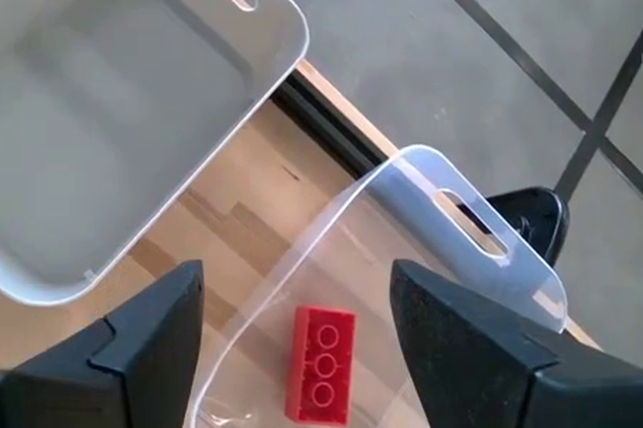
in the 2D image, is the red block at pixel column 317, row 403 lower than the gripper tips yes
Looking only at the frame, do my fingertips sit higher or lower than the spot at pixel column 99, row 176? lower
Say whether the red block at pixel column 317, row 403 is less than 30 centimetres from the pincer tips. yes
